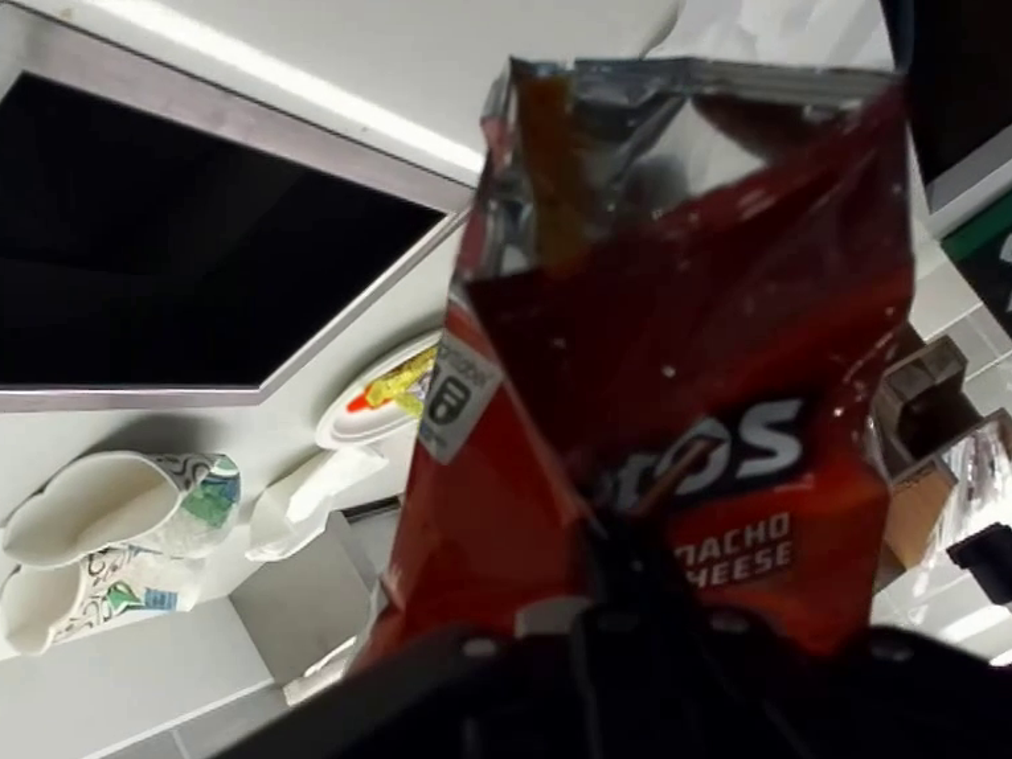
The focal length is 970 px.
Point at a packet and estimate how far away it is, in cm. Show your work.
Location: (683, 286)
Endpoints: (441, 345), (871, 396)
Apparent size = √((871 - 441)² + (396 - 345)²) = 433 px
Real size ≈ 6.7 cm
Depth = focal length × real size / apparent size = 970 × 6.7 / 433 = 15.0 cm
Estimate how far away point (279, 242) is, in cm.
42.8
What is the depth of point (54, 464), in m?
0.503
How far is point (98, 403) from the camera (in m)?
0.467
